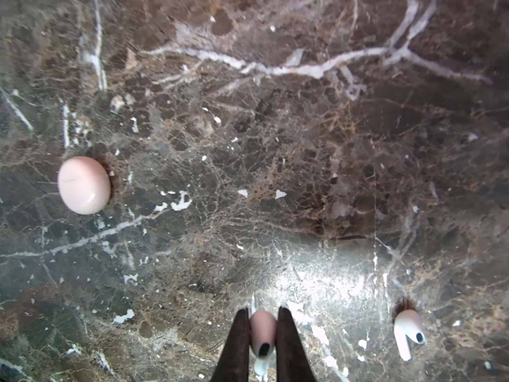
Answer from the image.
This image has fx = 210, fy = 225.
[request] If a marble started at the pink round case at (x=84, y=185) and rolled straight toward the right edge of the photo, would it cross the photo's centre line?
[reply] yes
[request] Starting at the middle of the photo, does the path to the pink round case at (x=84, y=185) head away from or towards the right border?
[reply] away from
